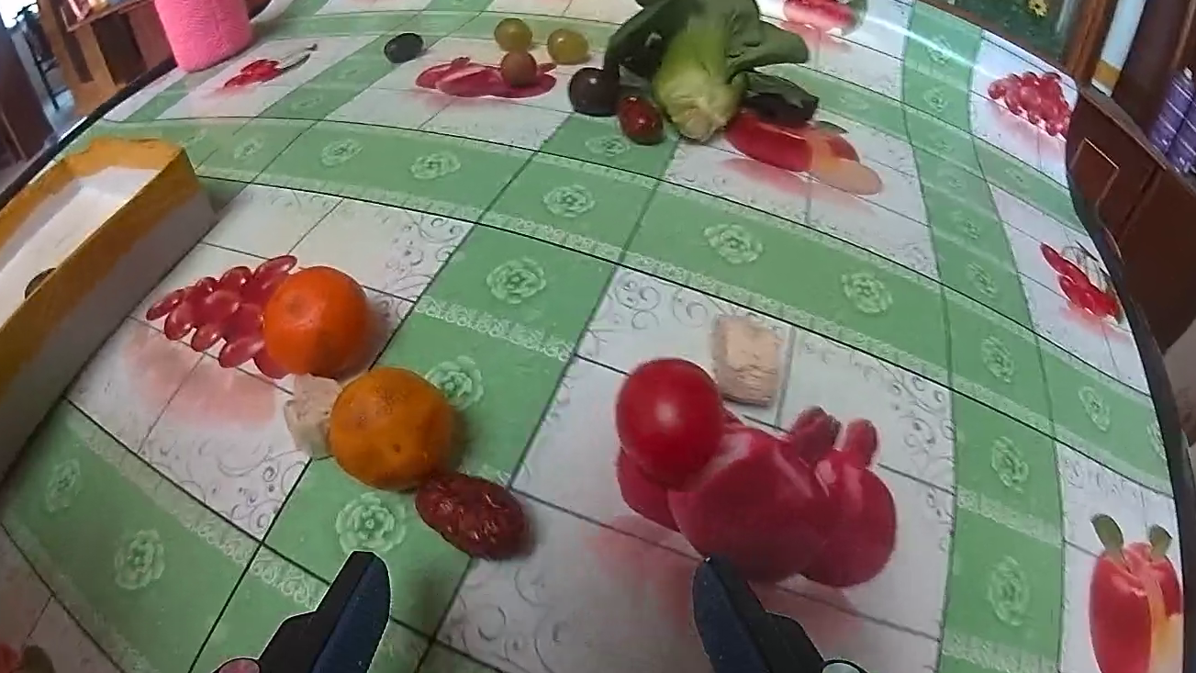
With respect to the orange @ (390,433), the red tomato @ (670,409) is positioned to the right in the frame.
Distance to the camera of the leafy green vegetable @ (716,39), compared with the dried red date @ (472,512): farther.
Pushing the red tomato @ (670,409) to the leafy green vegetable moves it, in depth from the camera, farther
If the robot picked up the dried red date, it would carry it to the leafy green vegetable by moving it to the right in the frame.
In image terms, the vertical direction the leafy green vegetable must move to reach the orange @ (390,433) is down.
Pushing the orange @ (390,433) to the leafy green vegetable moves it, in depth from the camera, farther
